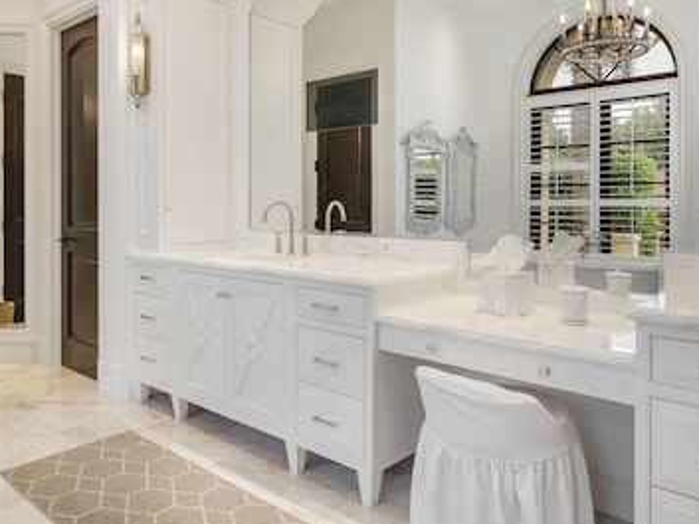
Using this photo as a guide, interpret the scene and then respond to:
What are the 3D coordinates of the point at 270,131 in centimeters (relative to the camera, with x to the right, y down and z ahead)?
(-49, -81, 345)

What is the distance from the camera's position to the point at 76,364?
13.8 feet

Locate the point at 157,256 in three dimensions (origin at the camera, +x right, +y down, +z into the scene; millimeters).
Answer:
(-1091, -44, 3250)

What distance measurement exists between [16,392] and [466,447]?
305 cm

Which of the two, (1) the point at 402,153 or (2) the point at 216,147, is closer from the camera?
(1) the point at 402,153

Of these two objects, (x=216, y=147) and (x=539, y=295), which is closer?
(x=539, y=295)

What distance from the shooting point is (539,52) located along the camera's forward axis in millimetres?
2351

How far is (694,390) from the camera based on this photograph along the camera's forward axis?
1.64 m

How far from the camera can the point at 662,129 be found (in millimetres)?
2109

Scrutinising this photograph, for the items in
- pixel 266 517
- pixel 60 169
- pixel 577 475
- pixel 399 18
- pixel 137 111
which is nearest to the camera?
pixel 577 475

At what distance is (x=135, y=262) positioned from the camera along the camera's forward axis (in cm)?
342

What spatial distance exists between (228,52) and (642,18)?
7.71 feet

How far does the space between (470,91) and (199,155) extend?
1705 mm

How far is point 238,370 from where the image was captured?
2869mm

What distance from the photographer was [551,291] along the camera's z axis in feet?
7.89

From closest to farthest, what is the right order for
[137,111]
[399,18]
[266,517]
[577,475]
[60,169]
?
[577,475] < [266,517] < [399,18] < [137,111] < [60,169]

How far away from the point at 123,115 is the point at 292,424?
2.10 metres

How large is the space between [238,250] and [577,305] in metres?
2.12

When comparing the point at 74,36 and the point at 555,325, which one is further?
the point at 74,36

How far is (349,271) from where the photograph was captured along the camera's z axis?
2.63 metres

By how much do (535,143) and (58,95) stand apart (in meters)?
3.48

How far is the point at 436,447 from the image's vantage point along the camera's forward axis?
2040mm

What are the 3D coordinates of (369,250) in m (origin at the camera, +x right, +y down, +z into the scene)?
(0.10, -0.07, 3.03)
